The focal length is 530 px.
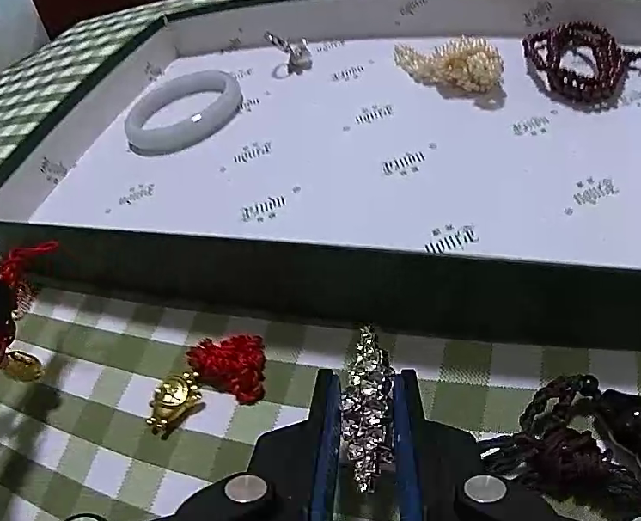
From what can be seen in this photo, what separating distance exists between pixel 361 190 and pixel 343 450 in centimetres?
11.7

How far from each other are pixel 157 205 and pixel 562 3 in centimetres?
23.9

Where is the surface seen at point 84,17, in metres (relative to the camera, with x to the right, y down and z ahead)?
(-1.006, -1.001, 1.895)

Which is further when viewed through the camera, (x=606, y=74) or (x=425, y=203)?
(x=606, y=74)

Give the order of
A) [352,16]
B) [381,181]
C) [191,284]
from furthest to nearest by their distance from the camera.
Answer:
[352,16]
[381,181]
[191,284]

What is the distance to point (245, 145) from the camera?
0.250m

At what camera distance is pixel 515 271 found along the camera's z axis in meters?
0.124

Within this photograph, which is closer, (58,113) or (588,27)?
(588,27)

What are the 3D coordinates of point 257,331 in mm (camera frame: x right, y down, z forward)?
(-21, 23, 174)

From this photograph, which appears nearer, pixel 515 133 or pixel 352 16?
pixel 515 133

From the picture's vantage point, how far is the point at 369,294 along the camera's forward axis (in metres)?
0.150

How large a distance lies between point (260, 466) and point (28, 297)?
0.587 ft

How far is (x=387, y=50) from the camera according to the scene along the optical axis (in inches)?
11.36

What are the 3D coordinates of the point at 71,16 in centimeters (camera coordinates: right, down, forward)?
(-105.6, -100.0, 186.8)

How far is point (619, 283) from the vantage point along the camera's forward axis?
0.115 meters

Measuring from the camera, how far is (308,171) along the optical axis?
0.738 ft

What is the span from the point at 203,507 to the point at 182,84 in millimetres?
278

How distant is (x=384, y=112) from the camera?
0.798 ft

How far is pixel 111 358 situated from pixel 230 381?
5.5 centimetres

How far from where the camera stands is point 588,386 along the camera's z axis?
0.123 m

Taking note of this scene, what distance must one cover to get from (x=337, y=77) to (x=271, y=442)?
0.744ft

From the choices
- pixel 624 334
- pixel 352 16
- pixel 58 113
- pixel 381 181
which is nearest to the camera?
pixel 624 334

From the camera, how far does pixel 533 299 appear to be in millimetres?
130
